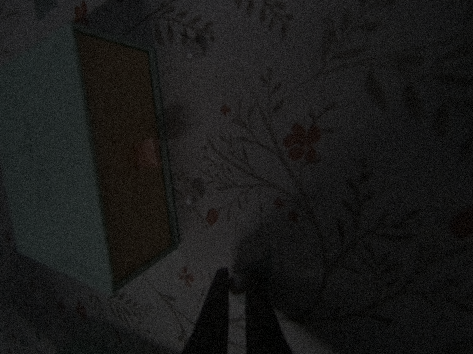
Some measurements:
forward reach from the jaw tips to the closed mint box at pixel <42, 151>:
1 inch
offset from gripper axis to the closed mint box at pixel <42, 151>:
Left 3 inches; up 2 inches
